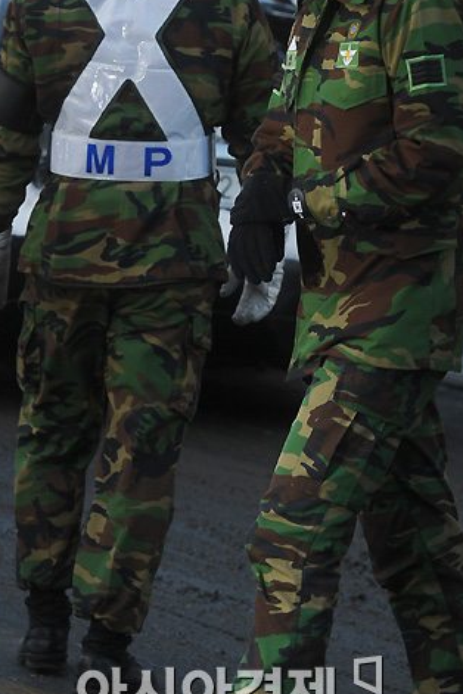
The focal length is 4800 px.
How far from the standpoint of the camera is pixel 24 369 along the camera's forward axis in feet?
36.2

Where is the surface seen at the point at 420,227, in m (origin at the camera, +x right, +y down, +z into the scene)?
(0.34, -0.21, 8.52)

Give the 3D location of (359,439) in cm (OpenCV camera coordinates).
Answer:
(22, 16, 835)

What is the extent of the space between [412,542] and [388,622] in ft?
13.0

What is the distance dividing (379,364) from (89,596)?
8.28ft

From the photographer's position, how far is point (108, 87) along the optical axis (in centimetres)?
1080

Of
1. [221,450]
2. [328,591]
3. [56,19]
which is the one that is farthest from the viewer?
[221,450]

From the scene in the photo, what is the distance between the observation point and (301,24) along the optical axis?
28.4 ft

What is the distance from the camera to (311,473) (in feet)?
27.3

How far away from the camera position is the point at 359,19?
842 cm

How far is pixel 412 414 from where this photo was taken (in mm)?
8540

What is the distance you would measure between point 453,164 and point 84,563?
107 inches

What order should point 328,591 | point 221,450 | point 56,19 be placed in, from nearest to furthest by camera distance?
1. point 328,591
2. point 56,19
3. point 221,450

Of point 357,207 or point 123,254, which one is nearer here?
point 357,207

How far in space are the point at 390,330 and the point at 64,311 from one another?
256cm

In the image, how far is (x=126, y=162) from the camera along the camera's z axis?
10.9 metres

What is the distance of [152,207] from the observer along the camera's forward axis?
427 inches

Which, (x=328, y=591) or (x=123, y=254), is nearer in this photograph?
(x=328, y=591)

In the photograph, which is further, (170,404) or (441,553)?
(170,404)

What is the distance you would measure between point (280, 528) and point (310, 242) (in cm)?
61

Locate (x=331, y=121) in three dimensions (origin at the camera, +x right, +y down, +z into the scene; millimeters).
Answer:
(177, -401, 8530)

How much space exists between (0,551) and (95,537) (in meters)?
2.85

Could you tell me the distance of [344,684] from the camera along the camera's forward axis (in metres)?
11.3
